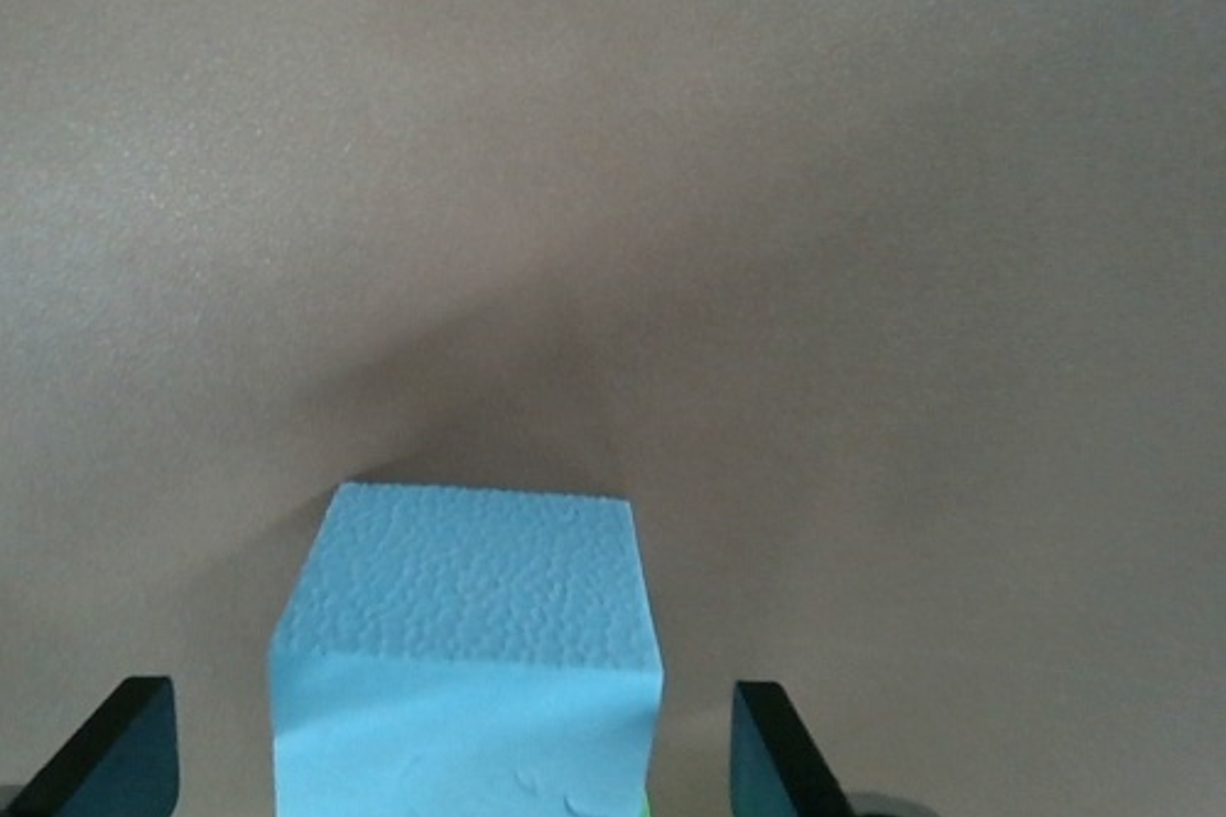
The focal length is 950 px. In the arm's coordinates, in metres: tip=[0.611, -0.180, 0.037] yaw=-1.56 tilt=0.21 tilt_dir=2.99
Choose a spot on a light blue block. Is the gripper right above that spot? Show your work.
Light blue block: at (469, 747)
Going straight down, the gripper lands at: (453, 735)
Offset right in the image ~ 0.004 m
Offset up in the image ~ 0.009 m
Image right, in the arm's axes = (cos(yaw), sin(yaw)) = (cos(-1.56), sin(-1.56)) = (0.011, -1.000)
Image up, in the arm's axes = (-sin(yaw), cos(yaw)) = (1.000, 0.011)
Move = offset right * image right + offset up * image up = 0.004 * (0.011, -1.000) + 0.009 * (1.000, 0.011) = (0.009, -0.004) m
Goal = tip + move = (0.611, -0.180) + (0.009, -0.004) = (0.620, -0.184) m
Length of the move = sqrt(0.009**2 + (-0.004)**2) = 0.010 m
Lined up (within 0.02 m)? 0.010 < 0.02, so yes
